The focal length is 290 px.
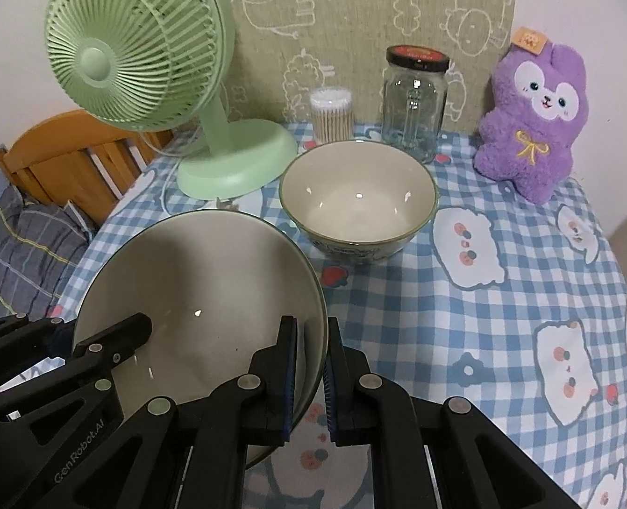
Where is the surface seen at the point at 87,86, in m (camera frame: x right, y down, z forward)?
(-0.202, -0.152, 0.164)

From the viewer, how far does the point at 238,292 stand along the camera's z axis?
0.159 meters

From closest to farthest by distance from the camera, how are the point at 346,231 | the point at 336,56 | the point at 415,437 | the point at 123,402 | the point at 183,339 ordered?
the point at 415,437 < the point at 123,402 < the point at 183,339 < the point at 346,231 < the point at 336,56

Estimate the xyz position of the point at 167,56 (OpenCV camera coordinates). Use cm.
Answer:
(-10.7, -14.7, 15.5)

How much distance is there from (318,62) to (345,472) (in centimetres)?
45.2

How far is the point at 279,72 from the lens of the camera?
0.355m

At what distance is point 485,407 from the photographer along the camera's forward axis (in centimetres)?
16.8

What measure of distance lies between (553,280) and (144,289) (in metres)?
0.354

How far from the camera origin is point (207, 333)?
0.158 m

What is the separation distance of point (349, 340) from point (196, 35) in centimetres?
26.2

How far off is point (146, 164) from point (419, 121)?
504 millimetres

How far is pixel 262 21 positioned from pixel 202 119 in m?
0.165

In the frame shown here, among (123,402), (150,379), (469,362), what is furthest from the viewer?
(469,362)

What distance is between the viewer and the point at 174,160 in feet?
1.302

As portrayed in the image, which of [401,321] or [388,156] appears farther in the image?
[388,156]

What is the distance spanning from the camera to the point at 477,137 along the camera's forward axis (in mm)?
360

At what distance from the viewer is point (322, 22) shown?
284mm

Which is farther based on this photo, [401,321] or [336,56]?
[336,56]

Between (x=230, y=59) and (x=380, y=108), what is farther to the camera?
(x=380, y=108)

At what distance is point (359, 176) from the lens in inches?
10.28

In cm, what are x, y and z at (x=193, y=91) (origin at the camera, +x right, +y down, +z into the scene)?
(-10.3, -14.1, 20.4)

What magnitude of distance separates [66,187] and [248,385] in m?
0.942

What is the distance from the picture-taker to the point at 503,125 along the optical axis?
0.857ft
